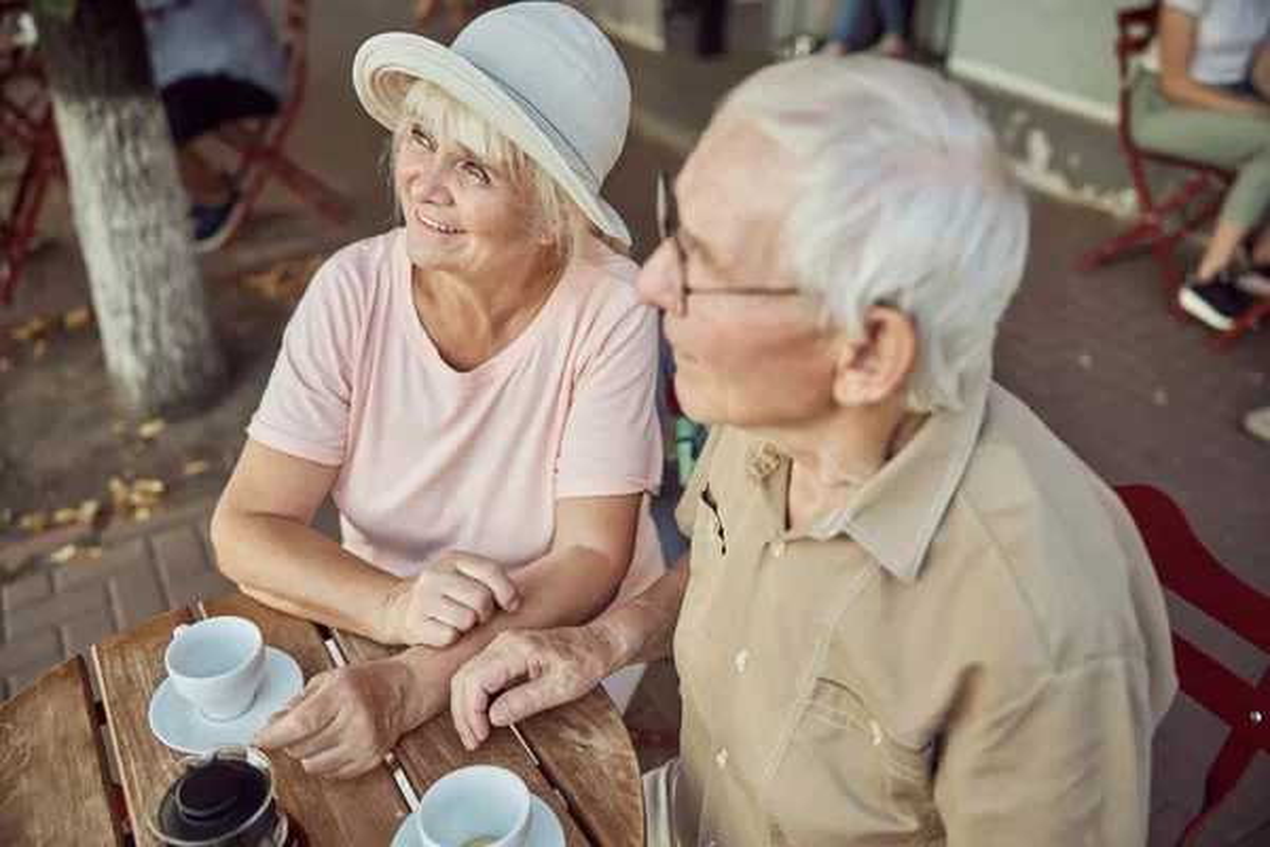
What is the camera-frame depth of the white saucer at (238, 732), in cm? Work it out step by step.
Opposite edges: (149, 727), (303, 680)
True size parallel to the image plane ≈ 25.0 cm
Apparent size = √((303 − 149)² + (727 − 680)²) = 161 px
Focal length ≈ 1040 px
Depth = focal length × true size ÷ apparent size = 1040 × 25.0 ÷ 161 = 161.5 cm
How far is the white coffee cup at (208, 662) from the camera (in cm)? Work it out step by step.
Opposite edges: (216, 615), (215, 720)
True size parallel to the image plane ≈ 16.3 cm
Apparent size = √((216 − 215)² + (720 − 615)²) = 105 px
Depth = focal length × true size ÷ apparent size = 1040 × 16.3 ÷ 105 = 161.4 cm
